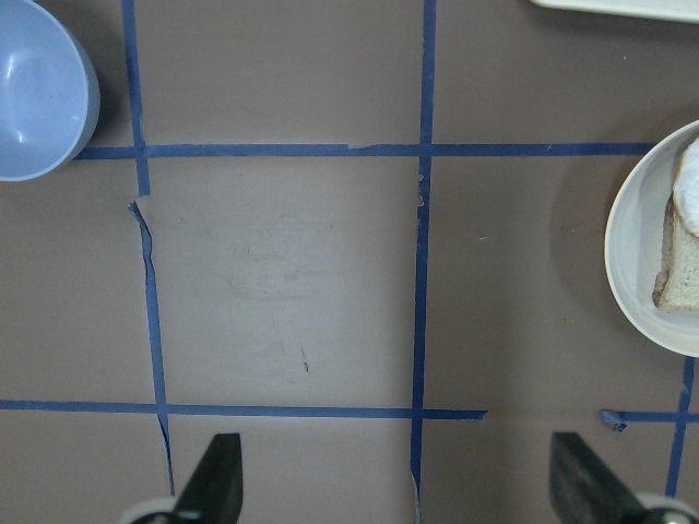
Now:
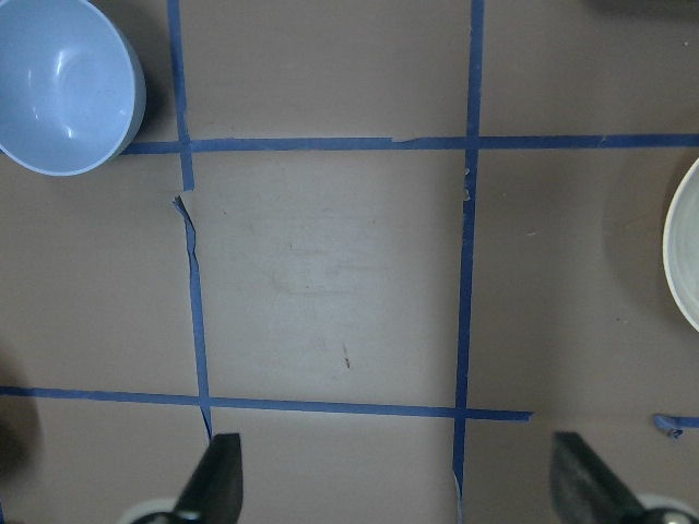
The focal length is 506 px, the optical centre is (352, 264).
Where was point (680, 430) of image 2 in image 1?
[624, 424]
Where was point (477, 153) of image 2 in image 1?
[431, 160]
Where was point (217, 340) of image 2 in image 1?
[175, 346]
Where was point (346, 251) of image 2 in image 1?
[304, 256]
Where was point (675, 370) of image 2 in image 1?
[619, 367]
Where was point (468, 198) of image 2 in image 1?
[422, 203]
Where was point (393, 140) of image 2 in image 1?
[349, 147]
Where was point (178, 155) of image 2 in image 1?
[133, 161]
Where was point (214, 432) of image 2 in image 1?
[172, 440]
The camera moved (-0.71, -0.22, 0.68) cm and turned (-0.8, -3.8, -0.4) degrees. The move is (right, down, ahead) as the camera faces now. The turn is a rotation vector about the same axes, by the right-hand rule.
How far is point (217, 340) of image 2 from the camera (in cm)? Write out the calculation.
Same point in image 1: (175, 346)
Lens distortion: small
Without the rotation = (175, 346) rotated by (0.8, 3.8, 0.4) degrees = (212, 336)
Parallax in x = 212 − 217 = -5 px, too small to triangulate
Depth by eye ≈ 46.8 cm
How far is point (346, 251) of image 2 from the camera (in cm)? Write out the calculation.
Same point in image 1: (304, 256)
Lens distortion: small
Without the rotation = (304, 256) rotated by (0.8, 3.8, 0.4) degrees = (338, 249)
Parallax in x = 338 − 346 = -8 px, too small to triangulate
Depth by eye ≈ 43.7 cm
